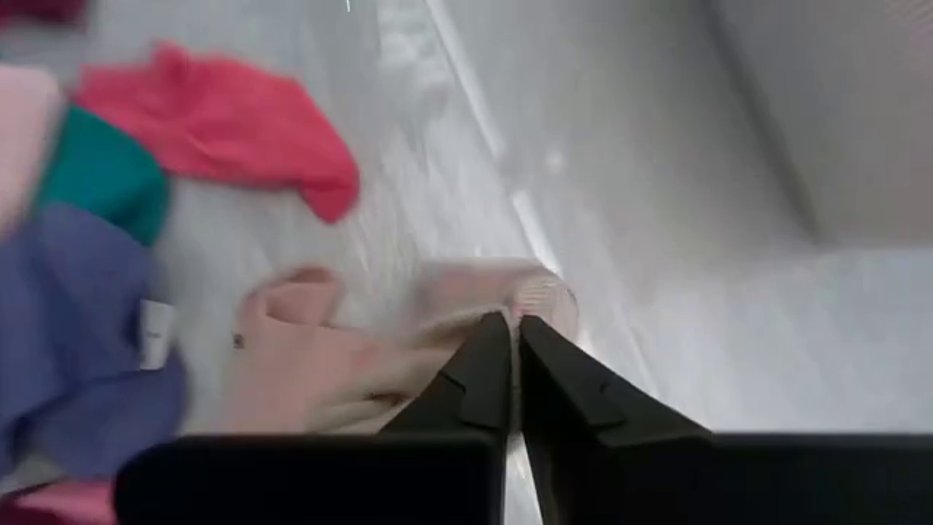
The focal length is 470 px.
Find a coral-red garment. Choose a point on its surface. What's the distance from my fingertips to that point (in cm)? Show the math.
Where the fingertips would meet: at (511, 340), depth ≈ 10.9 cm
Coral-red garment: at (231, 126), depth ≈ 25.8 cm
Forward = object depth - fingertip depth = 25.8 - 10.9 = 14.9 cm
Right of the fingertips ≈ -13.9 cm
Down from the fingertips ≈ -9.2 cm
Total distance = √(forward² + right² + down²) = √(14.9² + (-13.9)² + (-9.2)²) = 22.4 cm
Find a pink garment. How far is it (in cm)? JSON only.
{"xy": [31, 94], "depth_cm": 23.9}
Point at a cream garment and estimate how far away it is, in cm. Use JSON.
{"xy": [325, 379], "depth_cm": 24.3}
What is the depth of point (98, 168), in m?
0.242
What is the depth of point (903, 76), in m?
0.196
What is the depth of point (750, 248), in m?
0.298
